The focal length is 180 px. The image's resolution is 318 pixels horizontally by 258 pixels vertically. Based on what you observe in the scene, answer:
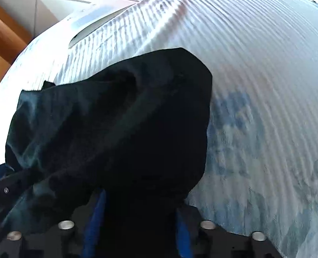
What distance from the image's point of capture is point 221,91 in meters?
0.154

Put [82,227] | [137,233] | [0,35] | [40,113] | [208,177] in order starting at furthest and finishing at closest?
[0,35] > [40,113] > [208,177] > [137,233] > [82,227]

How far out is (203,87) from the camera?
127 millimetres

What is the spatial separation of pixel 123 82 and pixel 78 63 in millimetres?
162

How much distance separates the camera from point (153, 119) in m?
0.107

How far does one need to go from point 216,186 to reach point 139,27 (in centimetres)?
23.8

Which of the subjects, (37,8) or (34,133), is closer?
(34,133)

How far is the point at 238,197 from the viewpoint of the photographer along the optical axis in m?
0.112

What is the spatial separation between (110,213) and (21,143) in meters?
0.124

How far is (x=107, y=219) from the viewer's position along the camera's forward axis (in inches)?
3.99

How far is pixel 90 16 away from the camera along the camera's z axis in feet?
1.005

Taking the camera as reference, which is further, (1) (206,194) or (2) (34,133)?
(2) (34,133)

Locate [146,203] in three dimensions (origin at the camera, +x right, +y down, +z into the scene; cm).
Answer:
(-0.7, 4.7, 10.5)

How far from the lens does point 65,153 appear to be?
0.127 meters

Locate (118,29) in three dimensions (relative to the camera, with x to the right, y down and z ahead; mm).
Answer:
(-61, -167, 259)

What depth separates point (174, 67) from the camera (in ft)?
0.402
